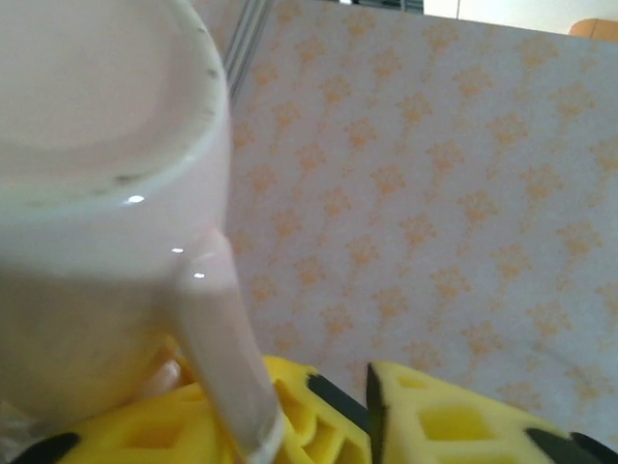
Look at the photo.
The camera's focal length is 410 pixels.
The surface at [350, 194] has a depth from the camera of 69 centimetres.
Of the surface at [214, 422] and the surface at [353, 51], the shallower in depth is the surface at [214, 422].
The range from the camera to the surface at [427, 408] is 7 centimetres.
